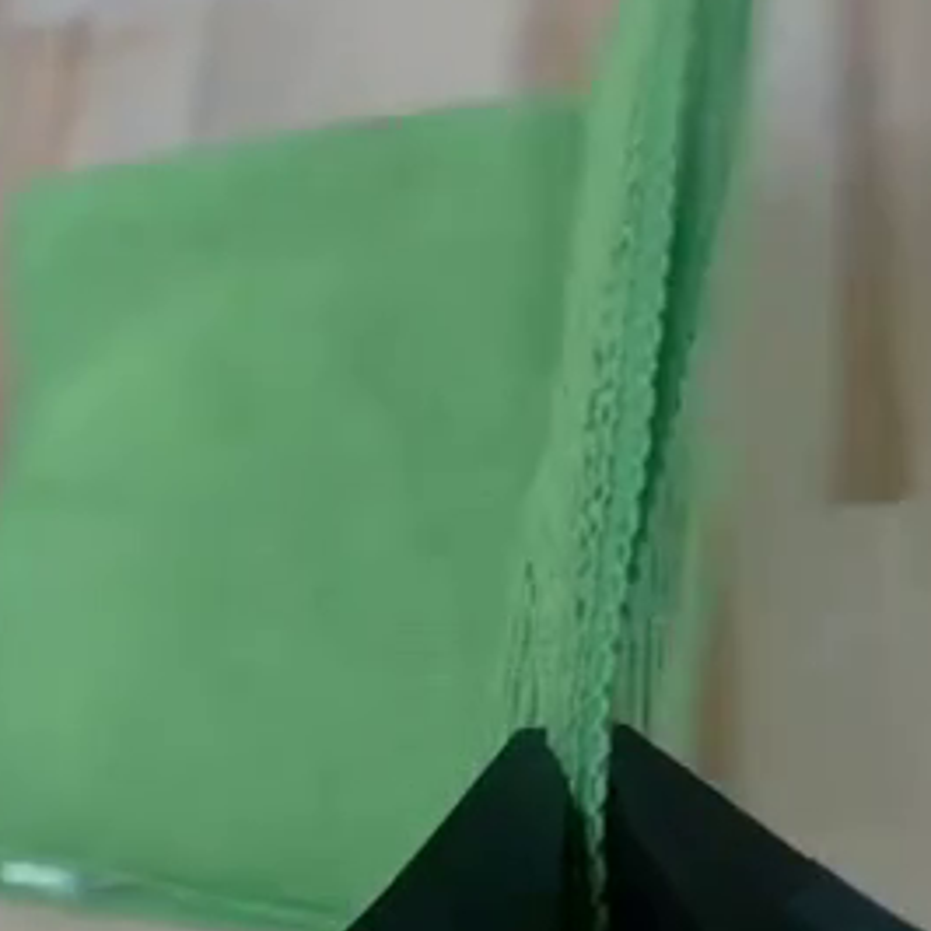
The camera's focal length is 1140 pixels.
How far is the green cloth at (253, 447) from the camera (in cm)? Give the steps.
Real span ≈ 19.5 cm
Opposite edges: (182, 919), (301, 138)
Apparent span = √((301 - 182)² + (919 - 138)²) = 790 px
Distance from the camera = focal length × real span / apparent span = 1140 × 19.5 / 790 = 28.1 cm
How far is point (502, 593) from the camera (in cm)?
24.0
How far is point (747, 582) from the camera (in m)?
0.225
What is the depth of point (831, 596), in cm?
21.8
